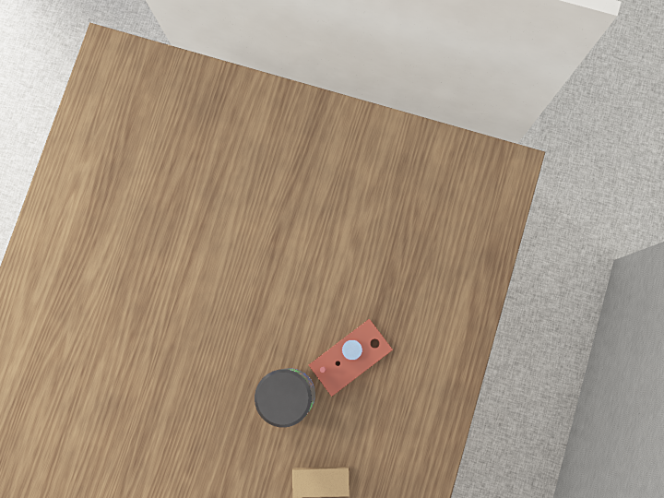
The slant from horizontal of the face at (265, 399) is 0 deg.
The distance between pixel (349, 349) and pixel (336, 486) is 18.8 cm.
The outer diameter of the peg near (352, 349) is 2.8 cm.
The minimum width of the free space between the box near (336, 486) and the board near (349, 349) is 9.8 cm.
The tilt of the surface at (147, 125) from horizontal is 0 deg.
